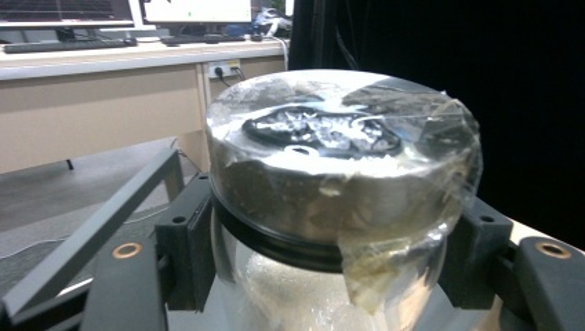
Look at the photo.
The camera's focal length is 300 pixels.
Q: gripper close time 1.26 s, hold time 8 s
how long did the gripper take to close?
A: the gripper took 1.26 s to close.
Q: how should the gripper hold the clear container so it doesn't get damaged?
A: firmly around the sides, without squeezing too hard
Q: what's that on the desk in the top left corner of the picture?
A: it's a computer monitor with a keyboard in front of it.
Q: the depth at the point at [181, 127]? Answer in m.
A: 1.5 m
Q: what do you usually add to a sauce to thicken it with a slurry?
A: cornstarch mixed with cold water
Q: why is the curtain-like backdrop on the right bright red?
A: it isn't red, the backdrop on the right is black.
